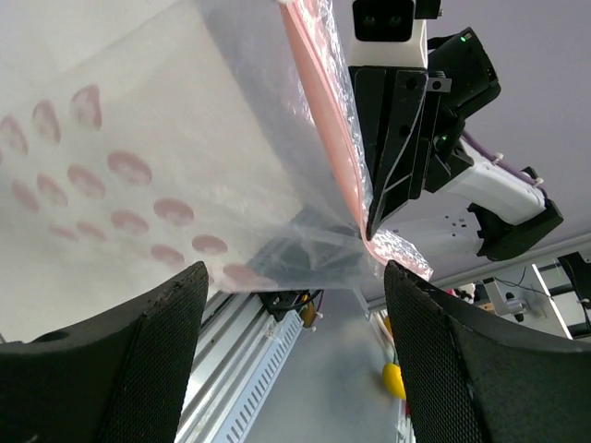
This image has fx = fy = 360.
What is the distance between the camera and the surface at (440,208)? 83.7 centimetres
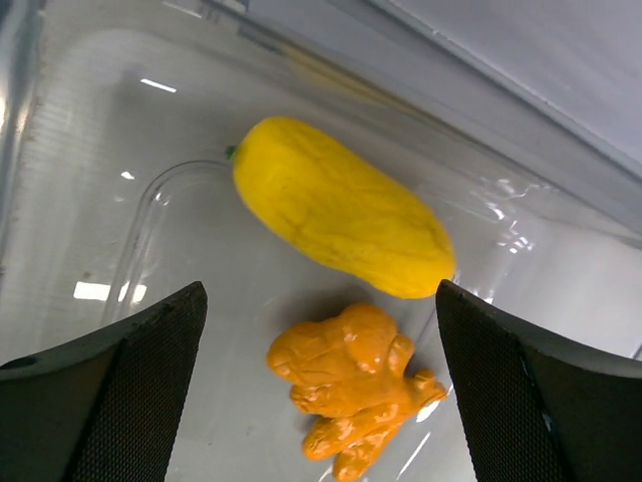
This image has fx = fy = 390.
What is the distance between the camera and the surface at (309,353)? 19.8 centimetres
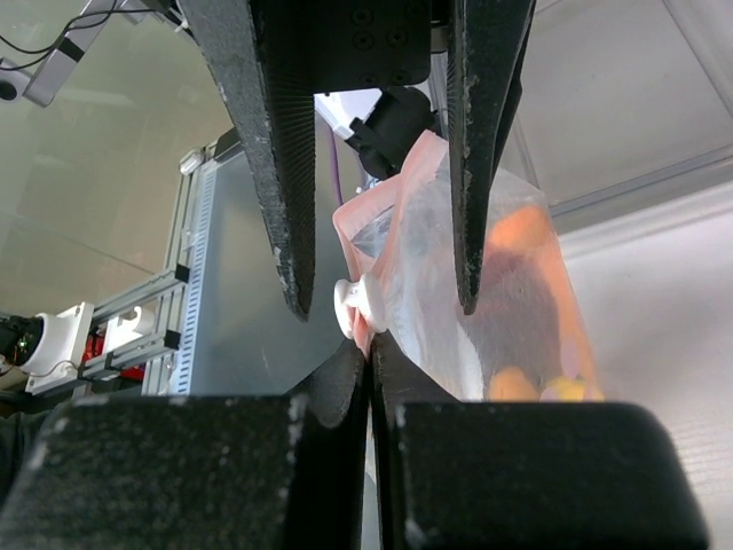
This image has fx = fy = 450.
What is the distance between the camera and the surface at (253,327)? 62.0 centimetres
